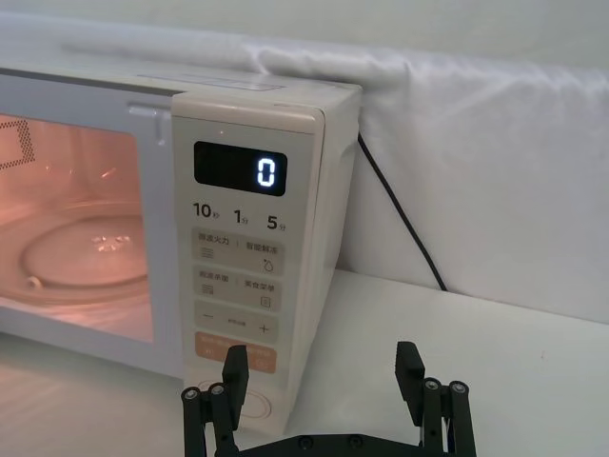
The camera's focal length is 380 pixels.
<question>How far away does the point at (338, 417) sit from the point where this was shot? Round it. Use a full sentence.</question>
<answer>The picture puts the point at (338, 417) at a depth of 32 centimetres.</answer>
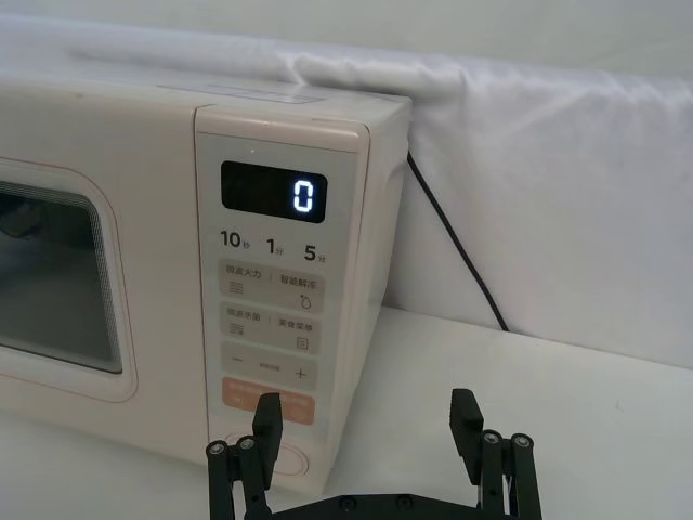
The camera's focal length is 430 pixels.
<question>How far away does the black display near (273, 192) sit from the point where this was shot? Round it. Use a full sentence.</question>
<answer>The picture puts the black display near (273, 192) at a depth of 20 centimetres.</answer>
